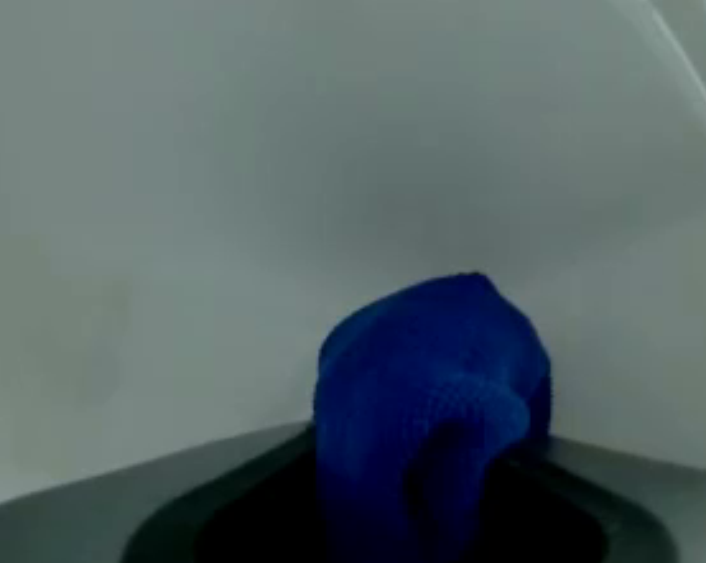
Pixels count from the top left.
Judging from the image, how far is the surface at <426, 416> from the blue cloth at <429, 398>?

0.4 cm

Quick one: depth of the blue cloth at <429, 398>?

7.6 cm

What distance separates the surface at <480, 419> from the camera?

7.7 cm

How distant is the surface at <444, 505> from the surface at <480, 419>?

2.0 cm

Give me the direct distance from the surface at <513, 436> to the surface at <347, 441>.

3.7 cm

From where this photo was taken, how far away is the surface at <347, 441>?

7.9 cm

